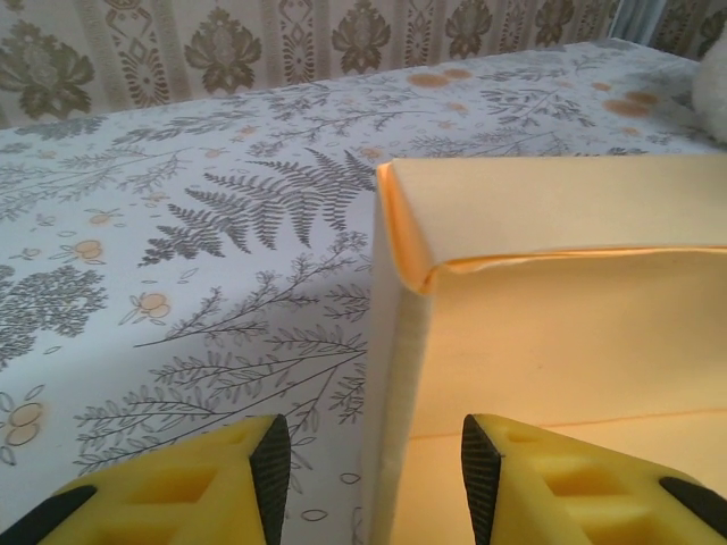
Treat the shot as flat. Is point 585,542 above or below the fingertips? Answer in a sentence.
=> In the shot, point 585,542 is below the fingertips.
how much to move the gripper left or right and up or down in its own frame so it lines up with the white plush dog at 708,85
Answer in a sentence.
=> To center the white plush dog at 708,85 on the tool axis, the gripper moves 9.9 in to the right and 2.2 in up.
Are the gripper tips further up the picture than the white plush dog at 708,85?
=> No.
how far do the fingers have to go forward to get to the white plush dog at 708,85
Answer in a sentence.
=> To be level with the white plush dog at 708,85, the gripper must still advance 11.3 in.
